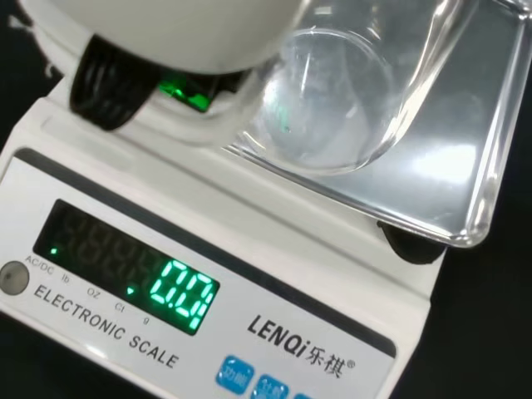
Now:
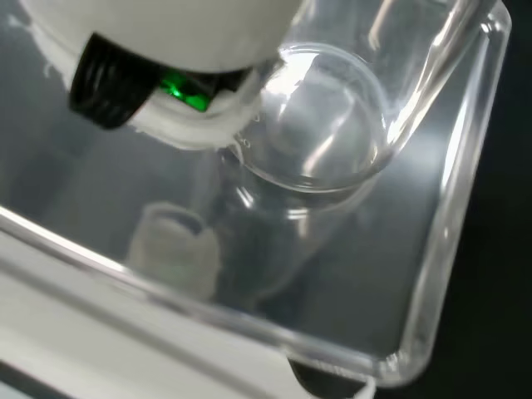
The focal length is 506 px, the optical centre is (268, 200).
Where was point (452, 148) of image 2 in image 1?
[498, 97]
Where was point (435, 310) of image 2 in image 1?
[488, 205]
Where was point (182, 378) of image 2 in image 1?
[306, 246]
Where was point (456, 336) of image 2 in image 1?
[497, 233]
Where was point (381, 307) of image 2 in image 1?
[450, 202]
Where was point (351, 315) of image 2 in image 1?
[429, 206]
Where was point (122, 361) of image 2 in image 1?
[264, 232]
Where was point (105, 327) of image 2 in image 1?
[251, 209]
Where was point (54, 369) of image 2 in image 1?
[219, 234]
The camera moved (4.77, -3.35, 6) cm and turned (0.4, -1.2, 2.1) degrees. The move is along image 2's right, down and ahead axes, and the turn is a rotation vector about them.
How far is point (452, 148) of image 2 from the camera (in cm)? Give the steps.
In image 1: (498, 97)
Lens distortion: small
Corrected for the turn = (498, 97) rotated by (-0.4, 1.2, -2.1) degrees = (507, 91)
Disparity in y = 91 - 148 = -57 px
Pixels from centre = 91 - 200 = -109 px
Depth = (focal length × move down - pixels from centre × move ahead) / disparity = (506 × (-3.35) - (-109) × 6) / (-57) = (-1695.1 - (-654)) / (-57) = -1041.1 / (-57) = 18.3 cm
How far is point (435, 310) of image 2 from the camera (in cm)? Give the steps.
In image 1: (488, 205)
Lens distortion: small
Corrected for the turn = (488, 205) rotated by (-0.4, 1.2, -2.1) degrees = (501, 200)
Disparity in y = 200 - 310 = -110 px
Pixels from centre = 200 - 200 = 0 px
Depth = (focal length × move down - pixels from centre × move ahead) / disparity = (506 × (-3.35) - 0 × 6) / (-110) = (-1695.1 - 0) / (-110) = -1695.1 / (-110) = 15.4 cm
